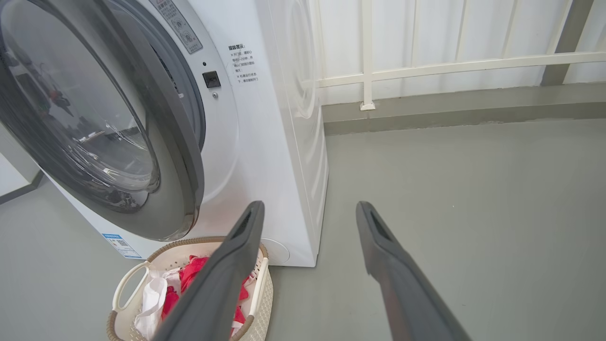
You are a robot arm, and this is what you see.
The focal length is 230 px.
The point at x=555, y=282 vs the white railing at x=426, y=67, which is nearer the lens?
[A] the point at x=555, y=282
[B] the white railing at x=426, y=67
A
The point at x=285, y=59 vs the point at x=529, y=136, which is nearer the lens?
[A] the point at x=529, y=136
[B] the point at x=285, y=59
B
The point at x=252, y=118 vs the point at x=314, y=310, which is nearer the lens?
[A] the point at x=252, y=118
[B] the point at x=314, y=310
A
The point at x=307, y=63 vs the point at x=377, y=99, which is nearer the lens?
[A] the point at x=377, y=99
[B] the point at x=307, y=63
B
distance from the white railing at x=426, y=67 to the point at x=555, y=282?
[A] 46.7 cm
[B] 92.1 cm
[C] 181.3 cm
[D] 357.2 cm
B
Between the point at x=252, y=118 and the point at x=529, y=136, what's the distance?
[A] 55.2 cm
[B] 202.2 cm
[C] 105.7 cm
C
